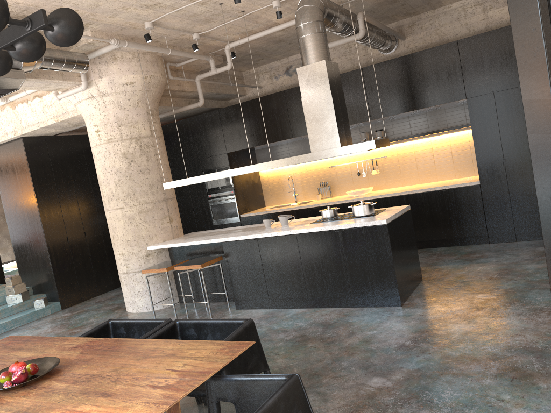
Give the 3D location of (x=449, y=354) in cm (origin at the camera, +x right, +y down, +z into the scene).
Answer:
(137, 116, 375)

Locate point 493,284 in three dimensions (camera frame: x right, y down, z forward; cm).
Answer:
(239, 85, 523)

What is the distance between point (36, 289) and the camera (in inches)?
334

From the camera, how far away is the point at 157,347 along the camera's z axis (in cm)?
288

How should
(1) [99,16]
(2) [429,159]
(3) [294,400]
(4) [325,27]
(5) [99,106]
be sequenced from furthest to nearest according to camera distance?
(2) [429,159] → (5) [99,106] → (4) [325,27] → (1) [99,16] → (3) [294,400]

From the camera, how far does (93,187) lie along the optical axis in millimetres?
9099

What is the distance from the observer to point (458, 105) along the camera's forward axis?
7.95 metres

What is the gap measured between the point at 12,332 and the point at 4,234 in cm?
1021

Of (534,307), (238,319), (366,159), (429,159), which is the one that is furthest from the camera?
(366,159)

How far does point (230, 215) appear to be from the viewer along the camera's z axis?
938cm

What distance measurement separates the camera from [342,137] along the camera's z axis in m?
5.48

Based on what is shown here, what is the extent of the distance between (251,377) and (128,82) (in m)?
5.37

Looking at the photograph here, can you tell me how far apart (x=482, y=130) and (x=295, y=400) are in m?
5.95

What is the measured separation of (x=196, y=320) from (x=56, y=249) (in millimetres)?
5862

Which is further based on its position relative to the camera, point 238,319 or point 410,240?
point 410,240

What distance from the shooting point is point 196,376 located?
7.65ft

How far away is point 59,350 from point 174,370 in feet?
3.90

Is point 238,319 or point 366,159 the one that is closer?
point 238,319

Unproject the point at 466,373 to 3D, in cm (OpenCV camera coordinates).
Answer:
(136, 119, 339)

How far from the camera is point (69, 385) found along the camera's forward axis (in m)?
2.53

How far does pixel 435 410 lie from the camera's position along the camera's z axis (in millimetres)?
3010

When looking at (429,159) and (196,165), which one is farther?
(196,165)

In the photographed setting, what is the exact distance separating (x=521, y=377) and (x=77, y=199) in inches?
306
